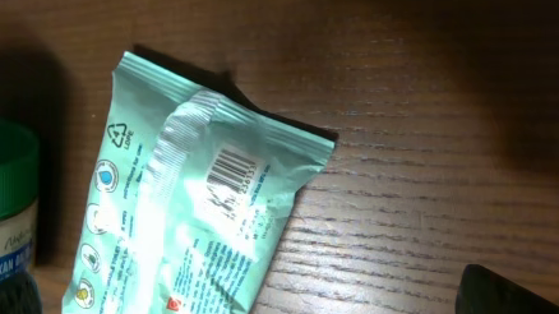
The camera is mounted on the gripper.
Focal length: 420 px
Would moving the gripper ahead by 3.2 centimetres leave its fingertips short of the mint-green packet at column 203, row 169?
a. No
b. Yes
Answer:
b. Yes
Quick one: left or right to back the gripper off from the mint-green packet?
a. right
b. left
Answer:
a. right
